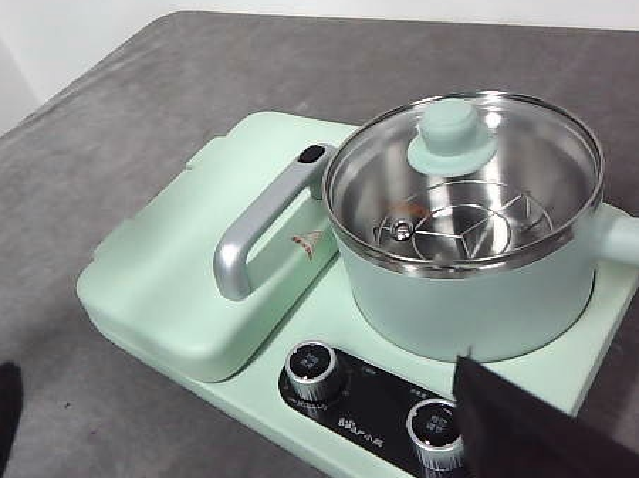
(1) The chrome handle at <303, 173>: how far in front of the fingers, along the direction the hand points?
A. 0.176 m
B. 0.335 m
Solution: B.
(2) The lid at <463, 183>: how far in front of the fingers, along the direction the hand points?
A. 0.119 m
B. 0.561 m
C. 0.258 m
Solution: C.
(3) The pot at <422, 173>: how far in front of the fingers, along the direction the hand points?
A. 0.507 m
B. 0.282 m
Solution: B.
(4) Looking at the image, is the pot at <422, 173> situated on the gripper's left or right?
A. left
B. right
Solution: B.
(5) Operator check: the lid at <463, 183> left or right of TCP?
A. left
B. right
Solution: B.
(6) Which side of the fingers is the chrome handle at <303, 173> on, and how far over?
A. 0.047 m to the right
B. 0.047 m to the left
Solution: A.
